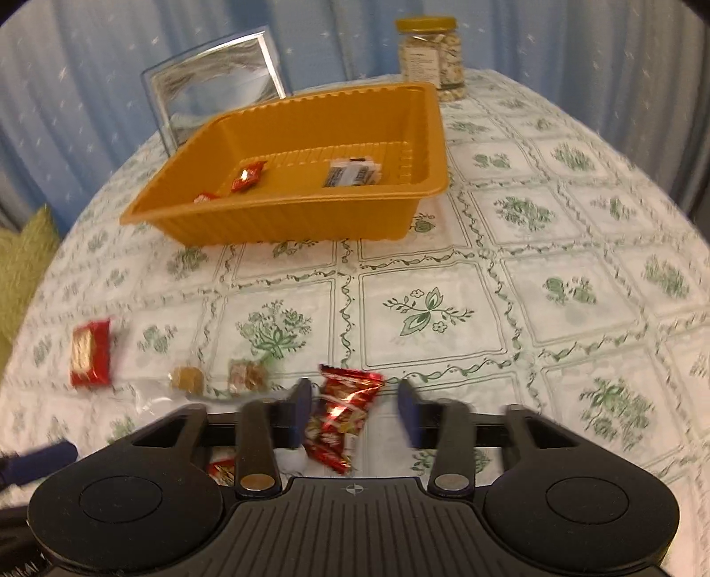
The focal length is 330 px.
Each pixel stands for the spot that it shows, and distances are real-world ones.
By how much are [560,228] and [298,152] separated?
290 mm

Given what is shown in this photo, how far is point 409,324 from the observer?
195 mm

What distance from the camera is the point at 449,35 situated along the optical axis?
34.1 centimetres

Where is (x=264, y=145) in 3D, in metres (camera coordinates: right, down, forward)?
(-0.108, -0.195, 0.359)

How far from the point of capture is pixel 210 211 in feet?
0.684

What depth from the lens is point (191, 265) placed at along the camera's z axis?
0.888ft

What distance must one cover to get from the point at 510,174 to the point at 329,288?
8.15 inches

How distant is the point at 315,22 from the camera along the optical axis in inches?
19.07

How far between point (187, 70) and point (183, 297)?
0.390 m

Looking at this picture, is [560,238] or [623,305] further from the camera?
[560,238]

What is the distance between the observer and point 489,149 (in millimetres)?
305

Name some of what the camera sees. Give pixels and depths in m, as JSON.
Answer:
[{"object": "red wrapped snack", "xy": [344, 413], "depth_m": 0.138}, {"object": "small red candy", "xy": [249, 175], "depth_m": 0.321}, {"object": "orange tray", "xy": [284, 222], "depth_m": 0.234}, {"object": "white packet", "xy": [353, 173], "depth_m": 0.268}, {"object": "large red-and-gold snack", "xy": [91, 353], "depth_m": 0.195}]

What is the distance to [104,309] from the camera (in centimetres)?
26.1

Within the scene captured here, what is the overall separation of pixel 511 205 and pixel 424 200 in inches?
2.96

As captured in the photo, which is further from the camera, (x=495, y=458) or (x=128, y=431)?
(x=128, y=431)

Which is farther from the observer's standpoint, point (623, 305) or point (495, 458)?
point (623, 305)

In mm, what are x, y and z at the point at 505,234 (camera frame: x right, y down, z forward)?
(114, -55, 228)

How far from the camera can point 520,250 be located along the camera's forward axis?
216 mm
